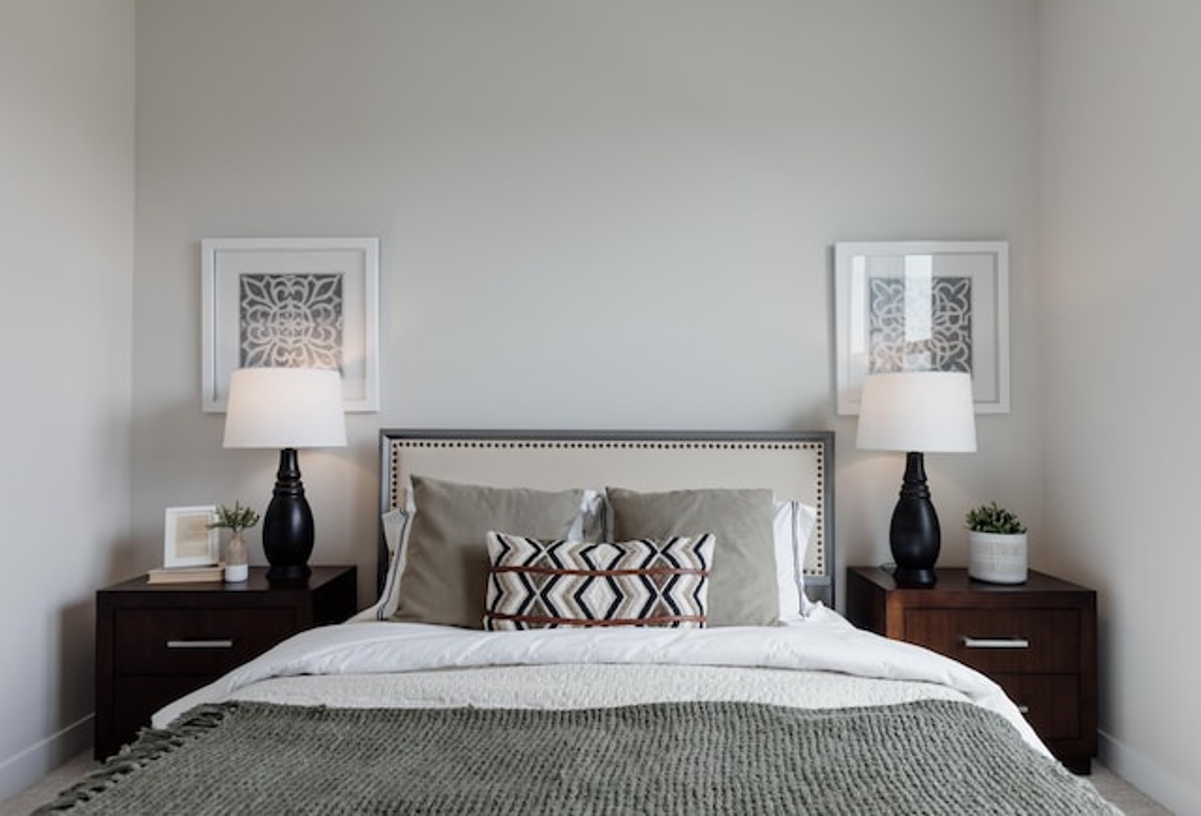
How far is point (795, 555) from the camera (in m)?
2.76
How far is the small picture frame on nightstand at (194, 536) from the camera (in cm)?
293.0
